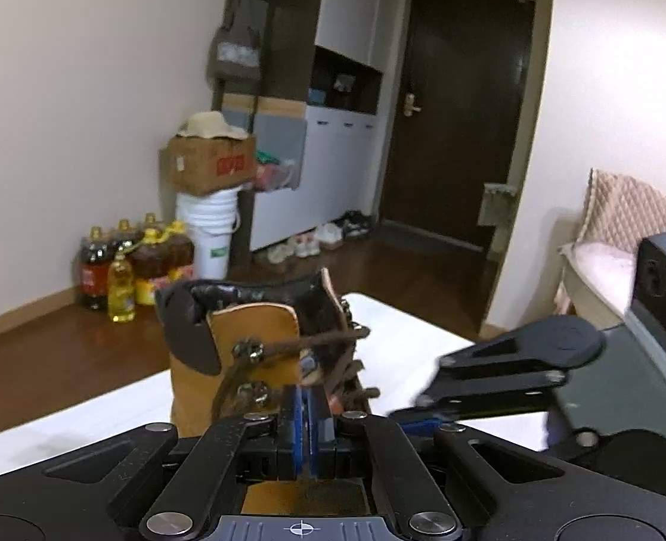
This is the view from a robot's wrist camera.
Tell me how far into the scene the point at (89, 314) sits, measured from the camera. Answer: 5.8 feet
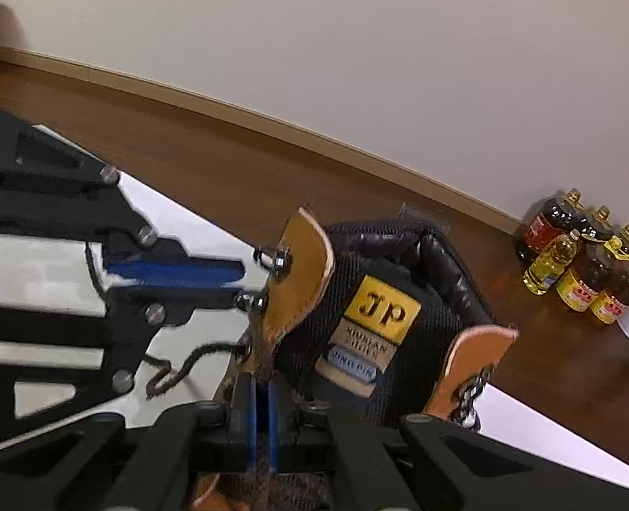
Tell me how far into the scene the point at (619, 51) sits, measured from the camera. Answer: 4.2 feet
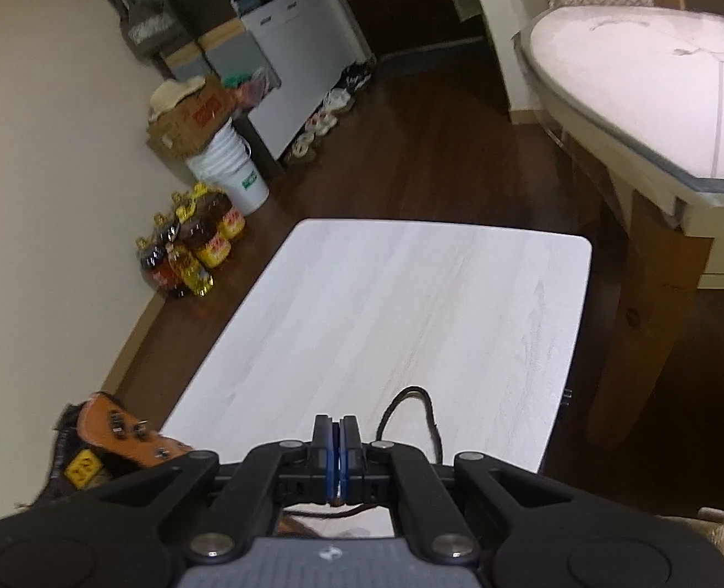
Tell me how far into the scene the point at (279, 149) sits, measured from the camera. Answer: 7.4 feet
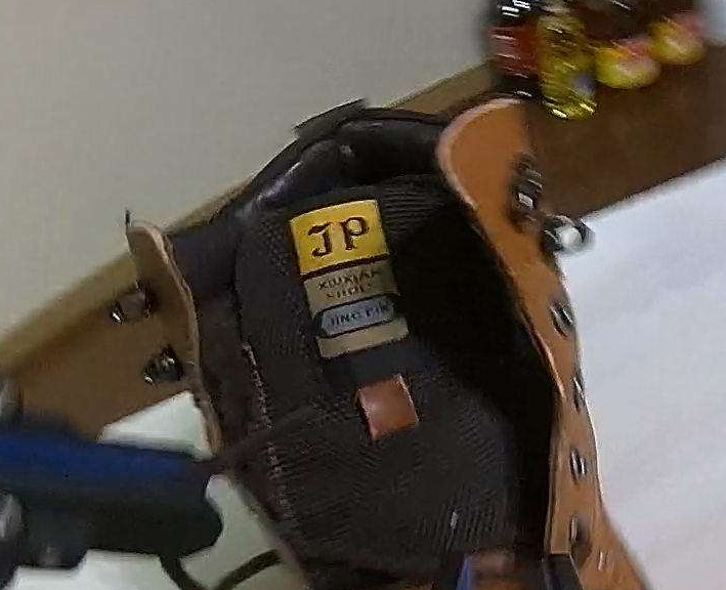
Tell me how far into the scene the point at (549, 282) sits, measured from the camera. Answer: 0.6 feet
